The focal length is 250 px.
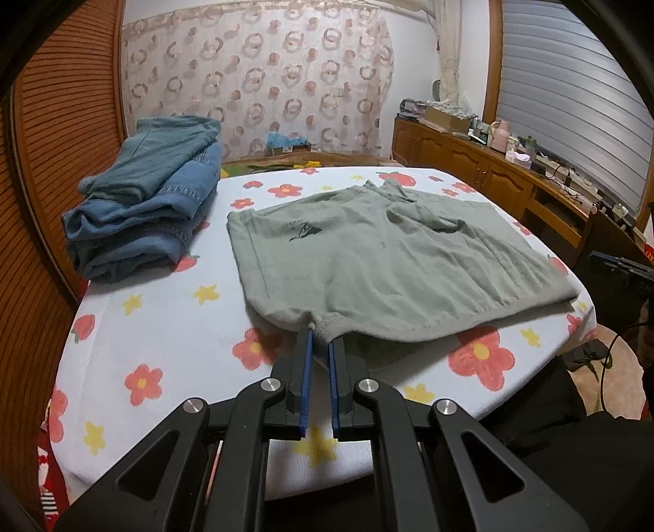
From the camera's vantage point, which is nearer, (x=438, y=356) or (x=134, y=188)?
(x=438, y=356)

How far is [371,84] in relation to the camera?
166.6 centimetres

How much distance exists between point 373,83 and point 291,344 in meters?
2.290

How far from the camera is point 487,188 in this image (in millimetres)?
1216

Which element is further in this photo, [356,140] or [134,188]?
[356,140]

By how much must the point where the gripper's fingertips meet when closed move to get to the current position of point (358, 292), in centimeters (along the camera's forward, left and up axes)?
(7.0, -3.0, 2.1)

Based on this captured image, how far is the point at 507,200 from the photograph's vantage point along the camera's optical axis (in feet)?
3.582

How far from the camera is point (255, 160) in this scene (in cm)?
132.3

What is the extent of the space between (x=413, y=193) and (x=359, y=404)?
37.3 cm

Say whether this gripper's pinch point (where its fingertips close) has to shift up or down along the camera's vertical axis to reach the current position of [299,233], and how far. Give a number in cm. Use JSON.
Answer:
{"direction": "up", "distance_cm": 8.0}

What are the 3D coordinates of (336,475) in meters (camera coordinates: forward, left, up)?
(0.106, -0.008, -0.109)

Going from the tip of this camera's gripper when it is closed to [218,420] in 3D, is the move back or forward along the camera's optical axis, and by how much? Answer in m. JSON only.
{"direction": "back", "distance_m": 0.066}

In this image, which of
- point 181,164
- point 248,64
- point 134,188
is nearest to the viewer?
point 134,188

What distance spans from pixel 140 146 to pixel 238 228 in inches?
8.26

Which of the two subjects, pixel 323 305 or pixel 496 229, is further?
pixel 496 229

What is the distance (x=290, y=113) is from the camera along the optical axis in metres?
1.720

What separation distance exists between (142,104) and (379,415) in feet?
7.655

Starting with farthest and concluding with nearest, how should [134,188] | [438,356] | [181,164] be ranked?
[181,164] > [134,188] > [438,356]

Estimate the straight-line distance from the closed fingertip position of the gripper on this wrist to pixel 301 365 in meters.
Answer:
0.040

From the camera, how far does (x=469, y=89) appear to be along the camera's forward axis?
1.434 m

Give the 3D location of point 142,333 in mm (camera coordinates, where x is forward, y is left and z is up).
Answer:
(166, 147, -48)

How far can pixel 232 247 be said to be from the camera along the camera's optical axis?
0.843ft

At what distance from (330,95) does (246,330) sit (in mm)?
2131

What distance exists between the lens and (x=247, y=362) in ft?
0.526

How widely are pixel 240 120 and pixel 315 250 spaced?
1.947 metres

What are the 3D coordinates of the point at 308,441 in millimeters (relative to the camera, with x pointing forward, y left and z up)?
(122, 7, -95)

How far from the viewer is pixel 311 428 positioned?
128mm
